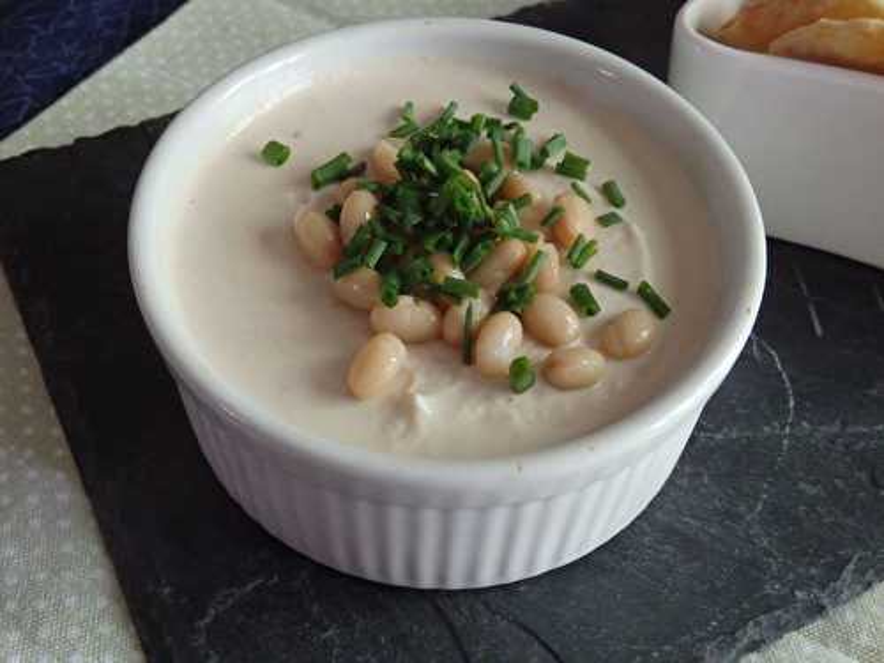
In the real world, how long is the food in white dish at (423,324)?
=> About 8.3 centimeters.
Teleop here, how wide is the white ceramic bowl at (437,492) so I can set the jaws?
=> About 9.0 centimeters.
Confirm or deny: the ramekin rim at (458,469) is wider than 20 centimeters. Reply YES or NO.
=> NO.
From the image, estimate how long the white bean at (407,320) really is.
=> About 1.1 centimeters.
